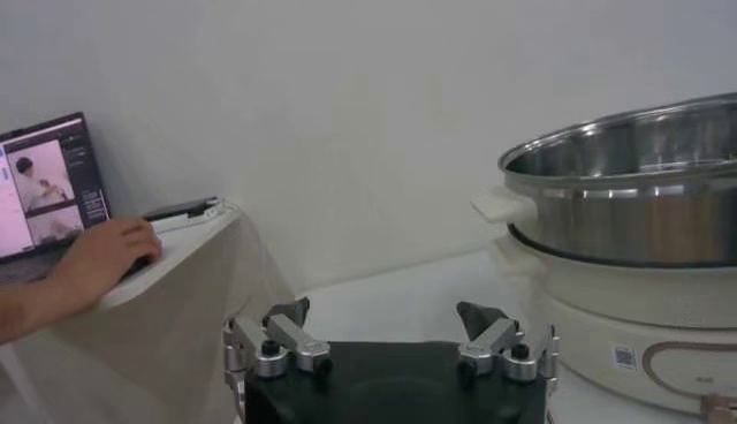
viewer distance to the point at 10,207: 761 millimeters
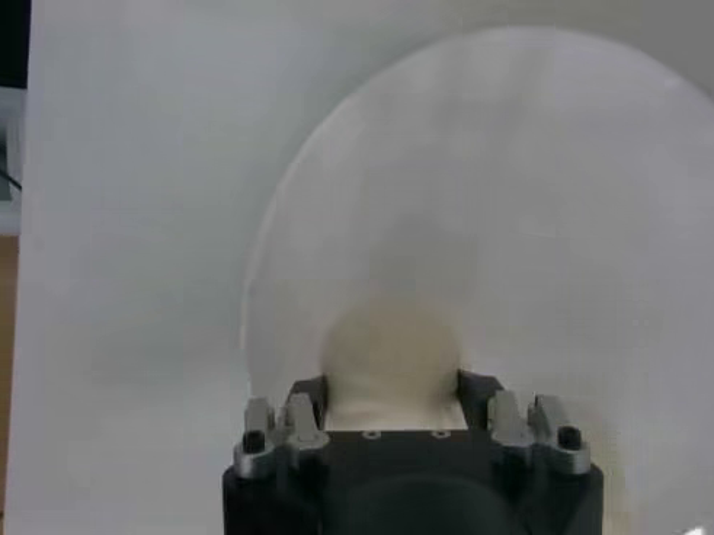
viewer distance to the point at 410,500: 128 millimeters
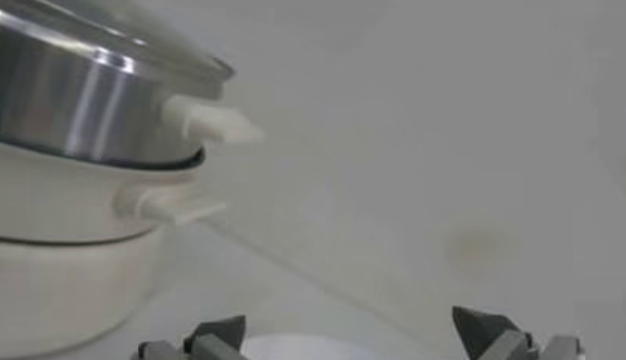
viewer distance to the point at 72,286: 325 millimeters
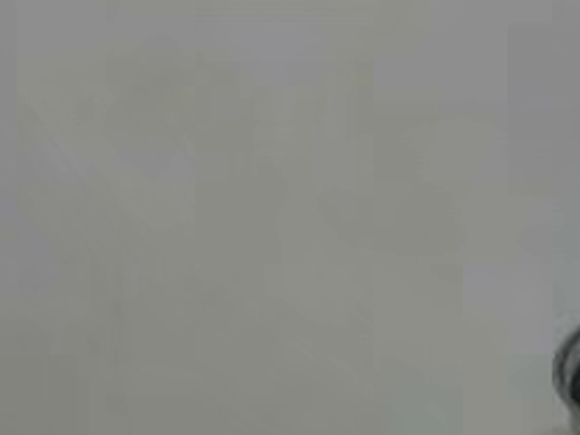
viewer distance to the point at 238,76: 678 millimeters
